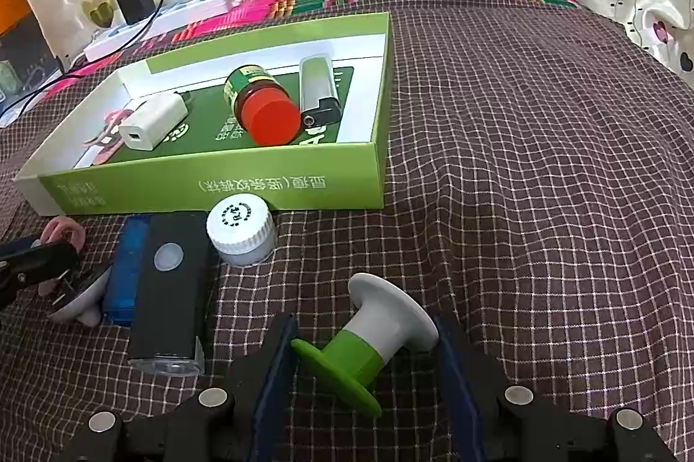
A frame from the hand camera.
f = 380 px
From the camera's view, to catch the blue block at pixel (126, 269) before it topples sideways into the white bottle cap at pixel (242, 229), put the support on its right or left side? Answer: Right.
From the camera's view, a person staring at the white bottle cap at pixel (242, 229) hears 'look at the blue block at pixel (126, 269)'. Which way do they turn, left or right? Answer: Left.
